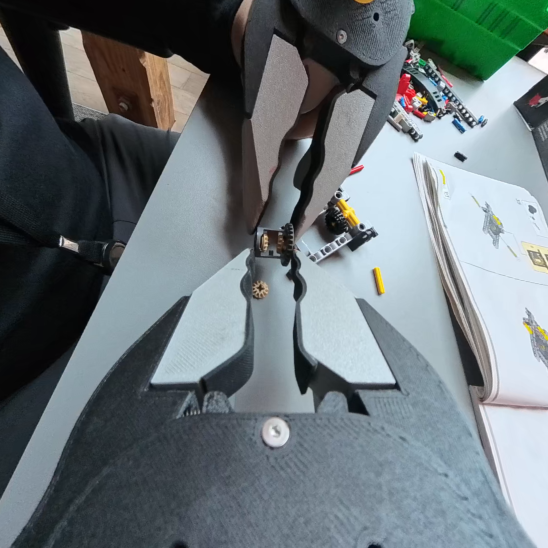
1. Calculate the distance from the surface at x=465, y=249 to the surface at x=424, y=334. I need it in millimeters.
111 millimeters
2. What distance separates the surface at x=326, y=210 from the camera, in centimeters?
19.5 centimeters
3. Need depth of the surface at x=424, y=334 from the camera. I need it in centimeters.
19.1 centimeters
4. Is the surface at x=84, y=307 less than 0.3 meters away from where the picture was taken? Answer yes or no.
yes
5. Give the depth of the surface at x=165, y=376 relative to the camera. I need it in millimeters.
64 millimeters
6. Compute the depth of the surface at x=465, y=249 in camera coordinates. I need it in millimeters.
233 millimeters
